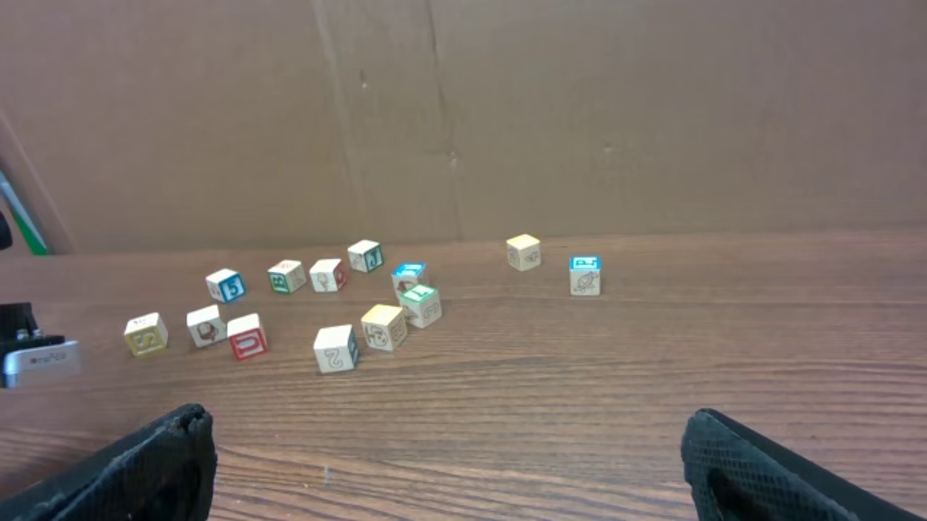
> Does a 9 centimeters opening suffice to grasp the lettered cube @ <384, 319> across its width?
yes
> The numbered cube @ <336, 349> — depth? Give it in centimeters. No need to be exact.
41 centimeters
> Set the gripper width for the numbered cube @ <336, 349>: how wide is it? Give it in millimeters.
36 millimeters
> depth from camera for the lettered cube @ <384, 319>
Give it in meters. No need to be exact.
0.43 meters
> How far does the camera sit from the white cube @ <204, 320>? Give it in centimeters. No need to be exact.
48 centimeters
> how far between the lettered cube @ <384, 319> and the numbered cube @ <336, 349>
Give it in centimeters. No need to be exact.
5 centimeters
